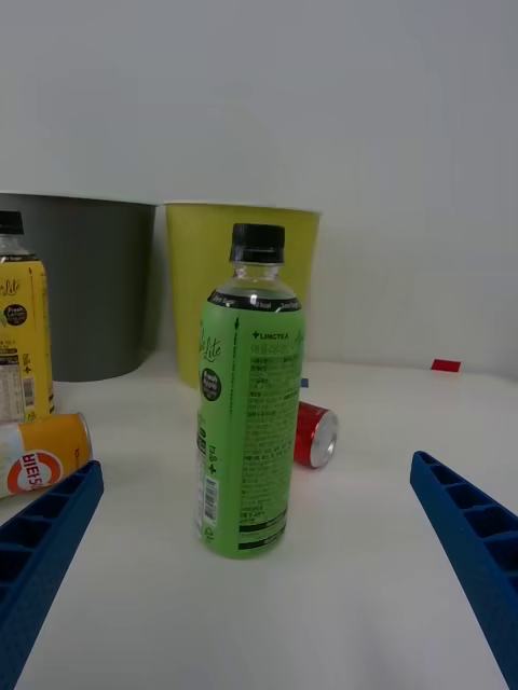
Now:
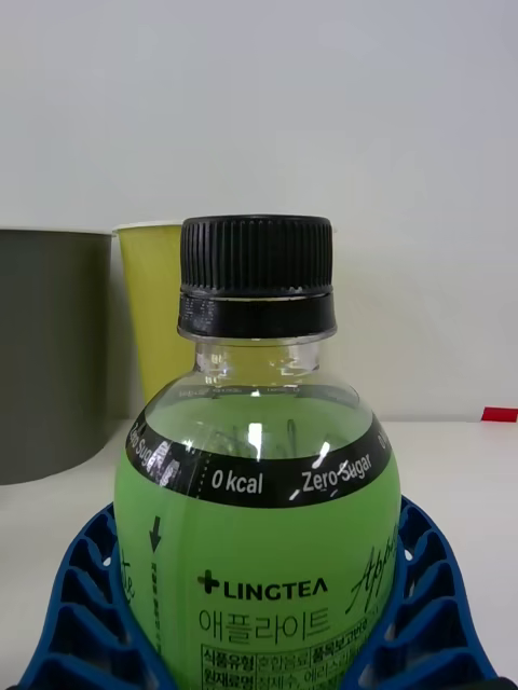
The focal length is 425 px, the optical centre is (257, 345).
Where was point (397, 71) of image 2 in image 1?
[381, 90]
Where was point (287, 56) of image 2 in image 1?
[297, 73]
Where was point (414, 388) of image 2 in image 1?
[381, 340]
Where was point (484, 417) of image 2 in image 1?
[433, 367]
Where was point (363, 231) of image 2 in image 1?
[347, 213]
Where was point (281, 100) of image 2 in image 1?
[290, 107]
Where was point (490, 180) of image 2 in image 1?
[448, 180]
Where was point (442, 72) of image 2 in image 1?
[416, 93]
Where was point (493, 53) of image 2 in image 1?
[456, 81]
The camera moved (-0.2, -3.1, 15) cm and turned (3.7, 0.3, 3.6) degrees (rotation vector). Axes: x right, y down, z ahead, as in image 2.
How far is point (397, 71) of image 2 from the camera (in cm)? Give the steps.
Match in image 1: (381, 90)
Lens distortion: small
With the camera's turn undone = (381, 90) rotated by (-3.7, -0.3, -3.6) degrees = (359, 119)
Parallax in y = 119 - 71 = 48 px
Pixels from centre = 119 - 345 = -226 px
Depth = (focal length * move down - pixels from centre * move ahead) / parallax = (425 * (-3.1) - (-226) * 15) / 48 = (-1317.5 - (-3390)) / 48 = 2072.5 / 48 = 43.2 cm
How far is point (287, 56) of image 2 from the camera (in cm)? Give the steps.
Match in image 1: (297, 73)
Lens distortion: small
With the camera's turn undone = (297, 73) rotated by (-3.7, -0.3, -3.6) degrees = (278, 108)
Parallax in y = 108 - 56 = 52 px
Pixels from centre = 108 - 345 = -237 px
Depth = (focal length * move down - pixels from centre * move ahead) / parallax = (425 * (-3.1) - (-237) * 15) / 52 = (-1317.5 - (-3555)) / 52 = 2237.5 / 52 = 43.0 cm
